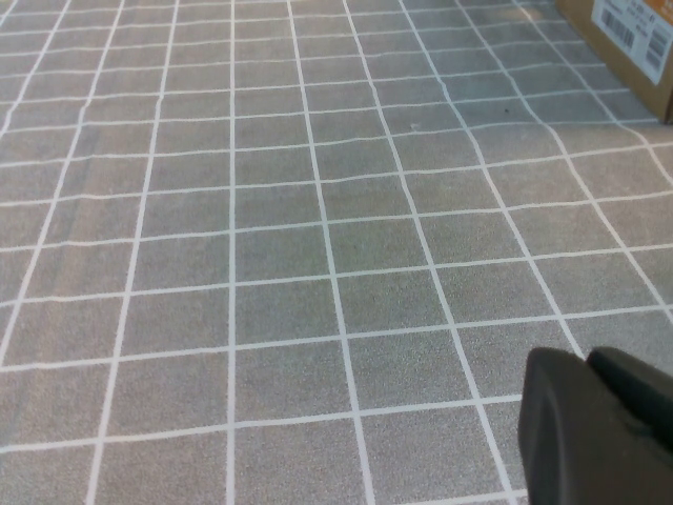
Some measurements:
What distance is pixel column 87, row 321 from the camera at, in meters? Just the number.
0.282
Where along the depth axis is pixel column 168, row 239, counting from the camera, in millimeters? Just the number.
322
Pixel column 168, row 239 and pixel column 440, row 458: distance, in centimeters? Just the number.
17.3
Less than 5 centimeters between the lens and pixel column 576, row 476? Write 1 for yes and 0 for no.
0
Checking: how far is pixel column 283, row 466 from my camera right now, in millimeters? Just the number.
230
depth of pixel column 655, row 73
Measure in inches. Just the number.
15.5
